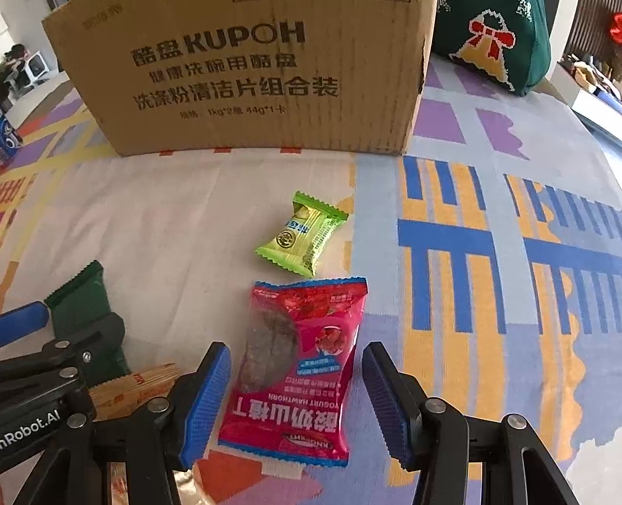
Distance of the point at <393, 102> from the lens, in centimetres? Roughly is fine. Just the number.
15
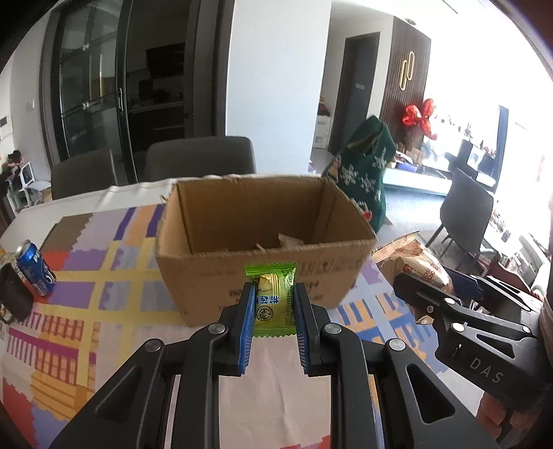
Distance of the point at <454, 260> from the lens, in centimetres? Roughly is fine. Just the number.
149
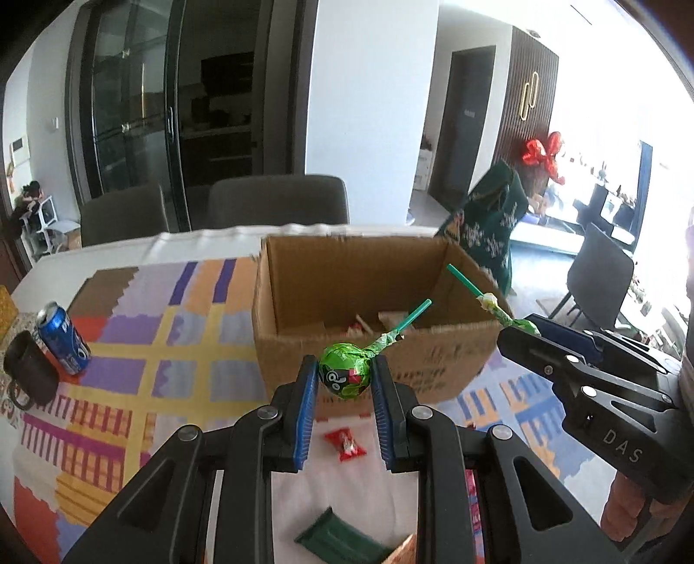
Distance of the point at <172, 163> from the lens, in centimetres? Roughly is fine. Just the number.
114
